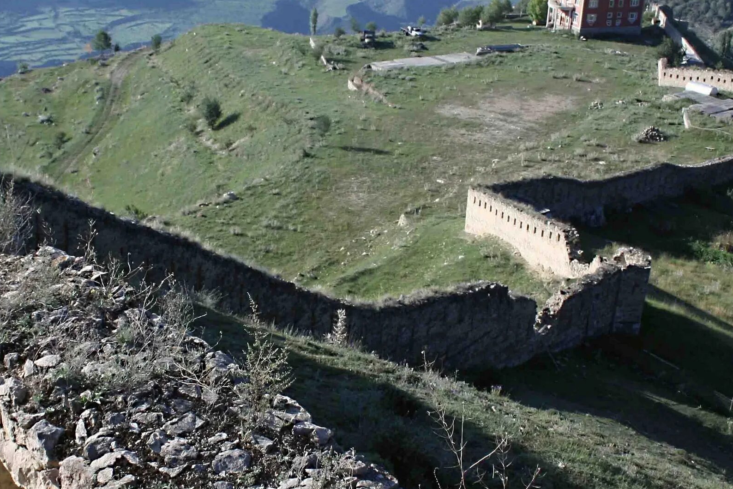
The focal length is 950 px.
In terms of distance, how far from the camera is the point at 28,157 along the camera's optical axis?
51.2 metres

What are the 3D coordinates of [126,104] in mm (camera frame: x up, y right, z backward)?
(8071, -13837, -54380)

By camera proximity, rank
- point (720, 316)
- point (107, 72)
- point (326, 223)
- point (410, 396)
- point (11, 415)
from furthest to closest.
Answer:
point (107, 72) > point (326, 223) > point (720, 316) > point (410, 396) > point (11, 415)

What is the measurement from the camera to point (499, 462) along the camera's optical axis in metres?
10.9

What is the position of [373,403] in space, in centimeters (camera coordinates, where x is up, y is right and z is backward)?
(-188, 7, -1125)

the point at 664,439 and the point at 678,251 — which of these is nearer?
the point at 664,439

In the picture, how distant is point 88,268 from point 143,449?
7.53 ft

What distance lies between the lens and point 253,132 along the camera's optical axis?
135 ft

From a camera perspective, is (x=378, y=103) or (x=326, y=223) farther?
(x=378, y=103)

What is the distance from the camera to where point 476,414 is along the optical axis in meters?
12.6

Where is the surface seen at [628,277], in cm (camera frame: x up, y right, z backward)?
(-71, 548, -2043)

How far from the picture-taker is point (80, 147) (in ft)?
168

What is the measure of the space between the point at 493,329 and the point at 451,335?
1117 millimetres

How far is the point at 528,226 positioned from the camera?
23352 mm

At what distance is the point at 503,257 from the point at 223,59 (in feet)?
109

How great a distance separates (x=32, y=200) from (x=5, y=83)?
2211 inches

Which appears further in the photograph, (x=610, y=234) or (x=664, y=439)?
(x=610, y=234)

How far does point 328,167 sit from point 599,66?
2269 cm

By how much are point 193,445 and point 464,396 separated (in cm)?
887

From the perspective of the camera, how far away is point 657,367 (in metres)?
20.0

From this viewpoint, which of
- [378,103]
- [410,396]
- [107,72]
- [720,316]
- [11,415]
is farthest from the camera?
[107,72]

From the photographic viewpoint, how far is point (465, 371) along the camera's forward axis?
57.9ft

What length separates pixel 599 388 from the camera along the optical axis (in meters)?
18.1
